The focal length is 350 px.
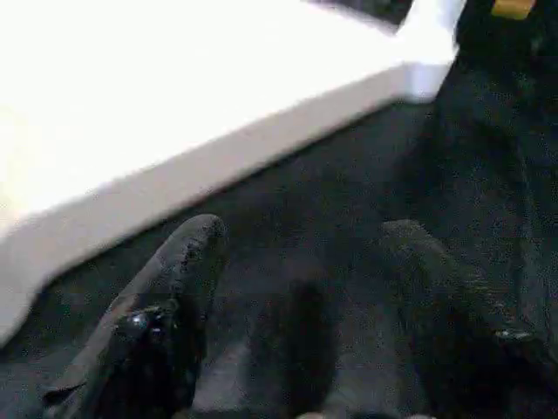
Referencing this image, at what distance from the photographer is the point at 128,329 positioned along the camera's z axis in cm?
6.0

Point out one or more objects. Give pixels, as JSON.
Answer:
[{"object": "tabletop", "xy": [218, 166]}]

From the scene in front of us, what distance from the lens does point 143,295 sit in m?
0.067

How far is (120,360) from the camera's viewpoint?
5.6 cm
